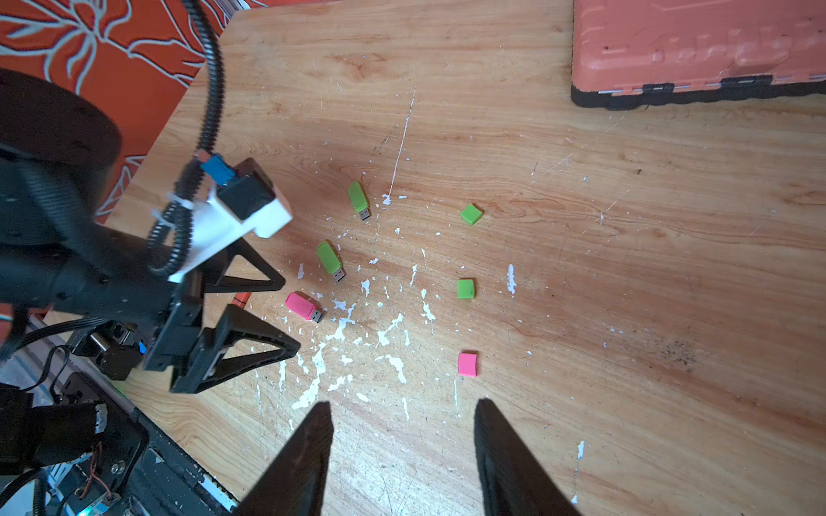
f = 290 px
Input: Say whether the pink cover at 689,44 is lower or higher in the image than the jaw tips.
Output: higher
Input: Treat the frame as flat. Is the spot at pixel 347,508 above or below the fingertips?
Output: below
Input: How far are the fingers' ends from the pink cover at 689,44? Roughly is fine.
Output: 37 centimetres
